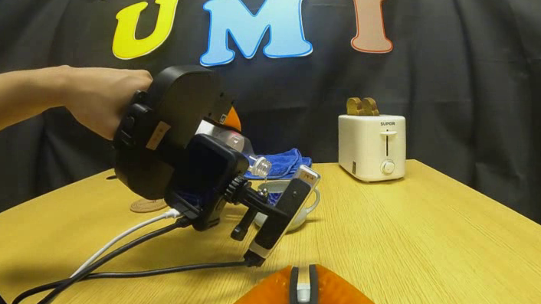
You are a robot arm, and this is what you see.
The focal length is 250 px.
the surface at [280, 151] z distance from camera (inches): 29
the white toaster located at [372, 148] camera depth (inches): 19
farther from lens, the surface at [395, 230] or the blue cloth located at [285, 160]: blue cloth located at [285, 160]
distance camera to the round coaster located at [149, 204] (inches): 18
Distance (the round coaster located at [149, 204], the blue cloth located at [285, 160]) (inches): 15
the surface at [281, 220] depth (inches): 8
farther from viewpoint the surface at [493, 162] vs the surface at [214, 59]: surface at [214, 59]
